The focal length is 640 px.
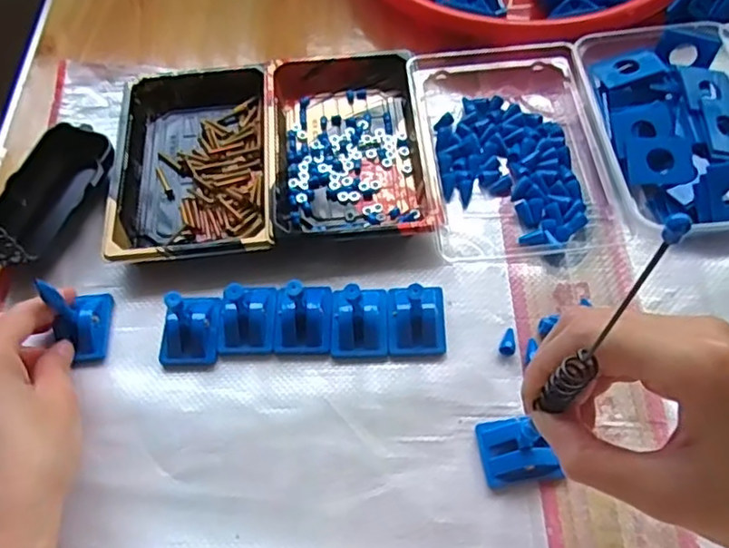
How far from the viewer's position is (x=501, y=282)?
0.403m

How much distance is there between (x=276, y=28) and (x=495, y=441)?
0.380 m

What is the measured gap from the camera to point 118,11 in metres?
0.564

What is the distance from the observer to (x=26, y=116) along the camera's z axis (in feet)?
1.672

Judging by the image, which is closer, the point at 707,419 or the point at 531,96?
the point at 707,419

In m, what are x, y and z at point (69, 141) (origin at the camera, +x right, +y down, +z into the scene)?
(-0.209, -0.094, 0.452)

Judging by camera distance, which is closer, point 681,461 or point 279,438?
point 681,461

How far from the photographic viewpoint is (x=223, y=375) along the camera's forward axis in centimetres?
38.2

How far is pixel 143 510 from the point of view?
0.344 metres

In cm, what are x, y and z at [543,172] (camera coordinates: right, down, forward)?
(12.1, -6.9, 43.2)

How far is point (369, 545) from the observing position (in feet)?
1.083

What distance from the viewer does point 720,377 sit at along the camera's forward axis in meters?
0.218

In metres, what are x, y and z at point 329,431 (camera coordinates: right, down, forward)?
(-0.020, 0.089, 0.360)

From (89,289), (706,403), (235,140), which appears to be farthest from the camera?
(235,140)

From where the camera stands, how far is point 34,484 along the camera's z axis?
288 mm

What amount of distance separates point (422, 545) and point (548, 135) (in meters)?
0.285

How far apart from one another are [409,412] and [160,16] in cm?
41.4

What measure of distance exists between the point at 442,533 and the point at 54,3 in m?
0.546

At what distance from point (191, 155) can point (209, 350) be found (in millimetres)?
158

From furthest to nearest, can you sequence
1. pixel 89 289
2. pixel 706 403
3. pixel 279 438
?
pixel 89 289, pixel 279 438, pixel 706 403

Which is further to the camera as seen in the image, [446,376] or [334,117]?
[334,117]

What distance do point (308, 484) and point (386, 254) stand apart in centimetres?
15.5

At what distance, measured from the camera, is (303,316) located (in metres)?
0.382
